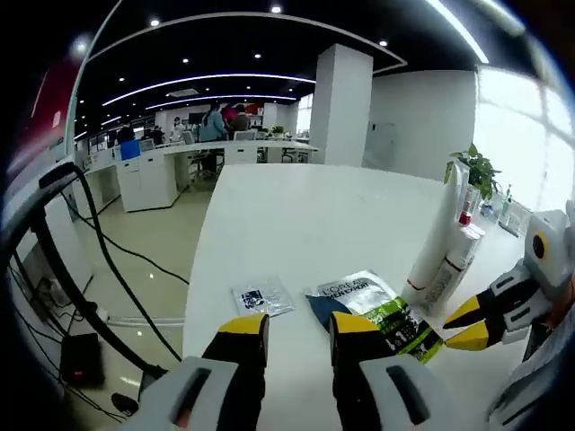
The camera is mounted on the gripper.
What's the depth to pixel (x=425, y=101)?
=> Somewhere near 1.782 metres.
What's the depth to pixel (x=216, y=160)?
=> Somewhere near 2.930 metres.
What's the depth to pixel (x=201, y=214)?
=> Somewhere near 1.874 metres.
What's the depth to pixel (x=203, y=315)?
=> Somewhere near 0.177 metres.
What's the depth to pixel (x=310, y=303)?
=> Somewhere near 0.207 metres.
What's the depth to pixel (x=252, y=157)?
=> Somewhere near 1.938 metres.
